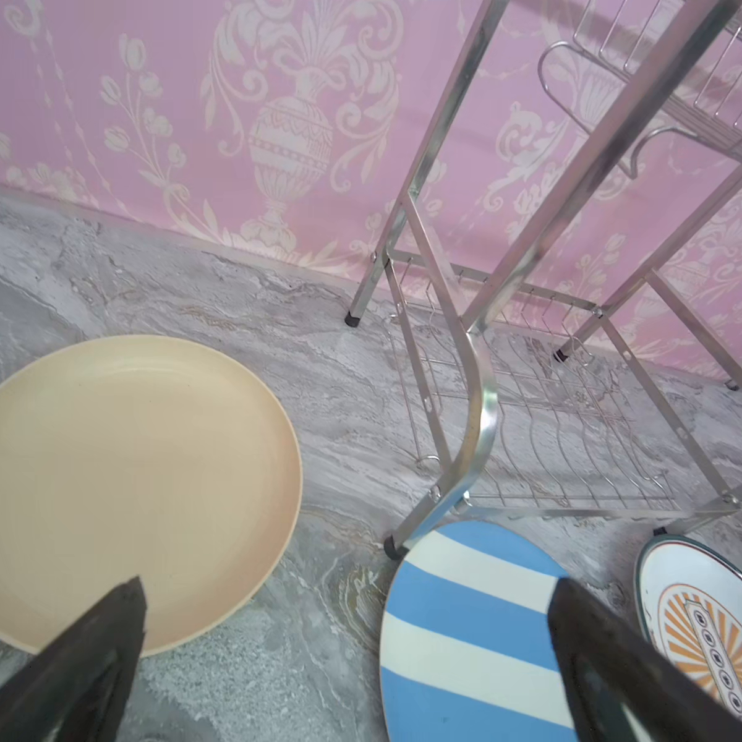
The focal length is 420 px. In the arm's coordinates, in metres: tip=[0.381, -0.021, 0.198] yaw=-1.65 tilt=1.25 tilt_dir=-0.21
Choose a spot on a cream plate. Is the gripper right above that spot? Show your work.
Cream plate: pixel (117, 475)
Spot straight below the gripper: (210, 710)
Gap right in the image ≈ -0.085 m
Gap up in the image ≈ 0.110 m
Image right, in the arm's axes = (cos(yaw), sin(yaw)) = (cos(-1.65), sin(-1.65)) = (-0.079, -0.997)
Image up, in the arm's axes = (-sin(yaw), cos(yaw)) = (0.997, -0.079)
Move = gap right · image right + gap up · image up = -0.085 · (-0.079, -0.997) + 0.110 · (0.997, -0.079) = (0.116, 0.076) m
New position = tip + move = (0.381, -0.021) + (0.116, 0.076) = (0.497, 0.055) m
Distance to move = √(0.116² + 0.076²) = 0.139 m
Lined up (within 0.02 m)? 0.139 ≥ 0.02, so no
